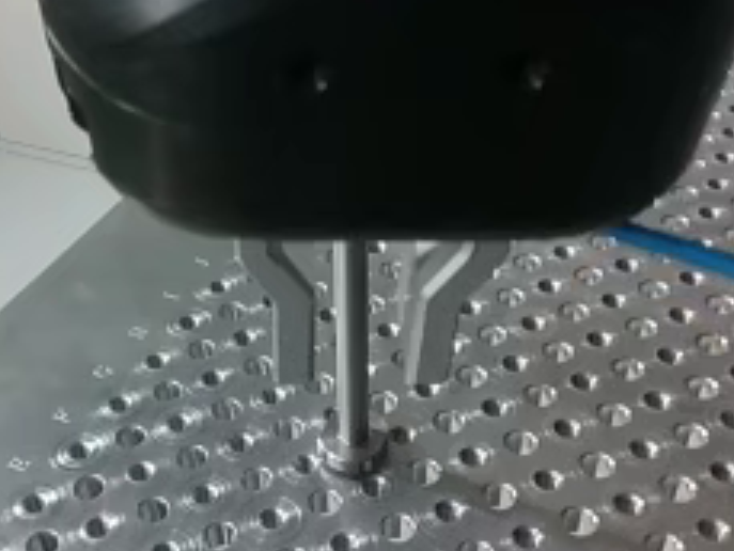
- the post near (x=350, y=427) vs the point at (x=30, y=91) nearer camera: post near (x=350, y=427)
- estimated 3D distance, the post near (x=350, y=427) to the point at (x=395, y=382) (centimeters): 3
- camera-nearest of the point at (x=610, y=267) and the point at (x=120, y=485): point at (x=120, y=485)
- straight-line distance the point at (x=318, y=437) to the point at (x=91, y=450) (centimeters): 6
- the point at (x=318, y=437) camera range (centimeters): 26
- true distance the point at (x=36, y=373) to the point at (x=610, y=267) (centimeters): 19
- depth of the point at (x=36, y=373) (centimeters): 29
